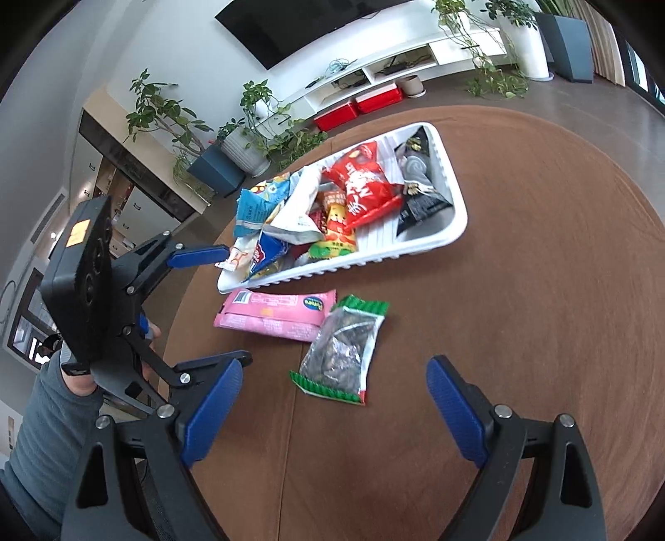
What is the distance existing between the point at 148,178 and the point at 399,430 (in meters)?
3.53

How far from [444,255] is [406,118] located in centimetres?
29.5

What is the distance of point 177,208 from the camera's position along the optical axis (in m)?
2.79

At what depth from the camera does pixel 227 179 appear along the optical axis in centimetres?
223.3

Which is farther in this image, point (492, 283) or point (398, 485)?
point (492, 283)

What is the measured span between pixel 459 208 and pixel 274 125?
214.6 centimetres

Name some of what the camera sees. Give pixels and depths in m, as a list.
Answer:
- white tray (455, 200): 0.173 m
- counter (540, 291): 0.134 m
- seed bag (343, 352): 0.185 m

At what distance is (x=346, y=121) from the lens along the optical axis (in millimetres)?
1765

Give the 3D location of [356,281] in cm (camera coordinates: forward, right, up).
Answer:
(23.6, 2.1, 0.7)

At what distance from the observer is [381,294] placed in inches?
8.38

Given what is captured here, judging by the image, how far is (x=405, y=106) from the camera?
144.5 cm

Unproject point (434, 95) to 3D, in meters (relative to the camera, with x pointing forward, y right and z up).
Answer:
(1.329, 0.720, 1.386)

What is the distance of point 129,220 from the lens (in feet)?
9.68

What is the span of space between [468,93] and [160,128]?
9.109 ft

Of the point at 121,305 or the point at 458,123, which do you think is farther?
the point at 458,123

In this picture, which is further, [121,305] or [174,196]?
[174,196]

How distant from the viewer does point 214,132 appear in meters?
2.00

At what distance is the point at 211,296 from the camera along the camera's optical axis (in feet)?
1.32
